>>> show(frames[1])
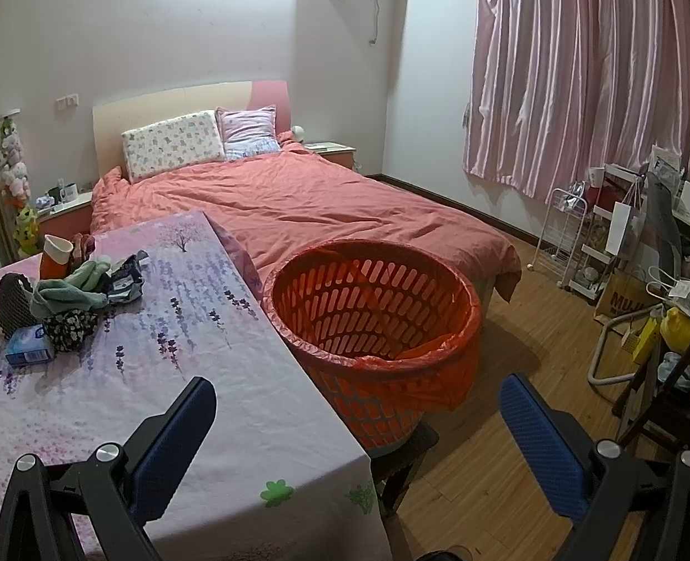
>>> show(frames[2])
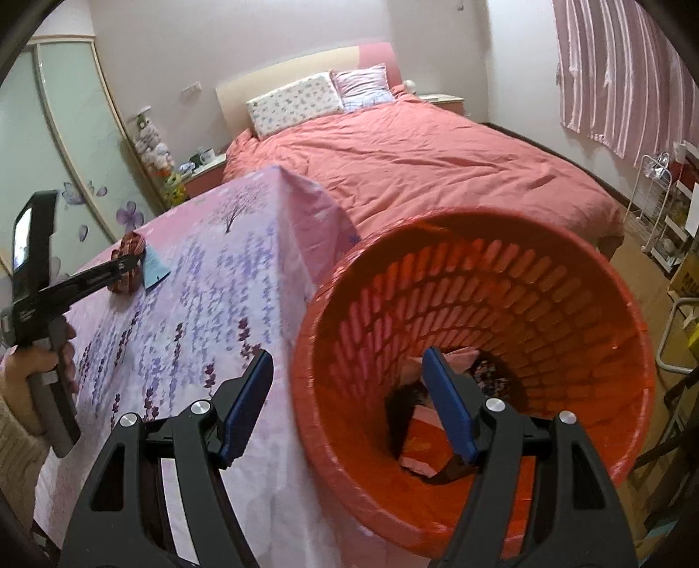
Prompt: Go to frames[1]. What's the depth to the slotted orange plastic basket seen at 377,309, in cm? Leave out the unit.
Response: 55.4

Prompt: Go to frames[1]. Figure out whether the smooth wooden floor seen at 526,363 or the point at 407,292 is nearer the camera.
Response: point at 407,292

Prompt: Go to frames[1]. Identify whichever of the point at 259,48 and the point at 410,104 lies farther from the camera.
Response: point at 410,104

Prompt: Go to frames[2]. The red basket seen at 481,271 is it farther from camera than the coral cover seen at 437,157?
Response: No

